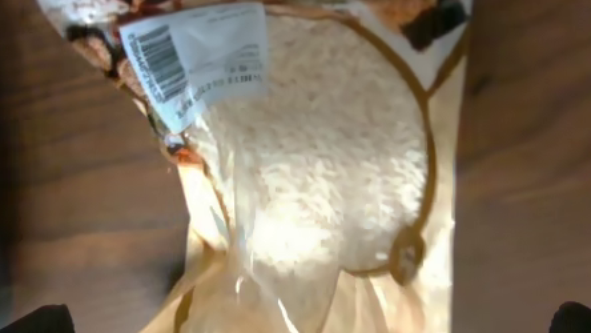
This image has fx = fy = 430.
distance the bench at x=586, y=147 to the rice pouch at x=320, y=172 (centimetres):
11
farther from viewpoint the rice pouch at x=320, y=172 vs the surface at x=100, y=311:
surface at x=100, y=311
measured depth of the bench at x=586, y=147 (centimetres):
17
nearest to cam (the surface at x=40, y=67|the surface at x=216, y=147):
surface at x=216, y=147
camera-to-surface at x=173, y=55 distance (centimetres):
14
